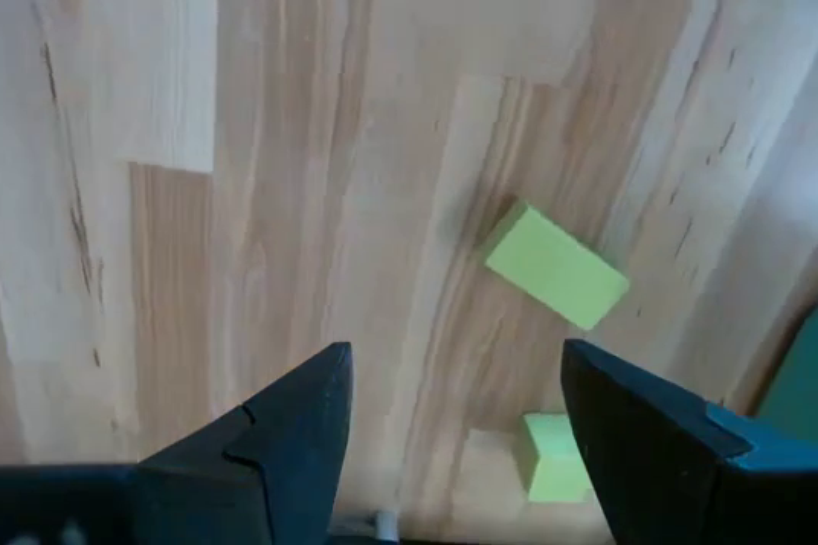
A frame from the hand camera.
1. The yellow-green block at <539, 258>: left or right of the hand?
Right
